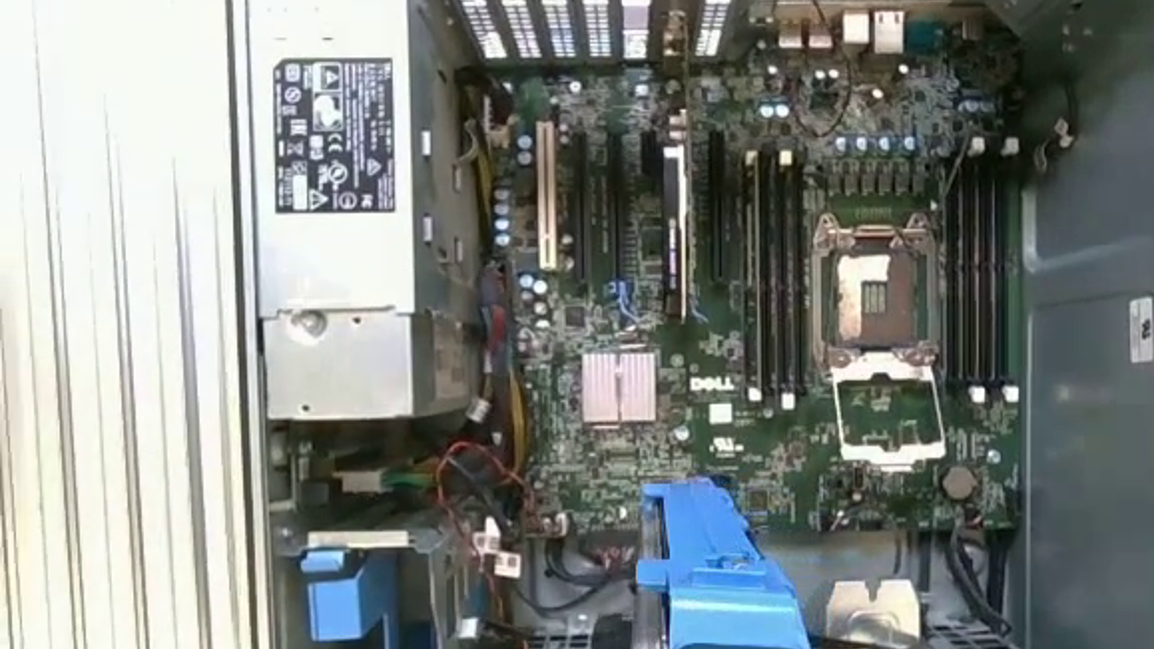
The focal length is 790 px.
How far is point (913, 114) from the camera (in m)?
0.485
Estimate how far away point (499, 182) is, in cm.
48.2
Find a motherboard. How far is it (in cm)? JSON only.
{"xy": [760, 249], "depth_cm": 48.3}
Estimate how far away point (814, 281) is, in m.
0.489
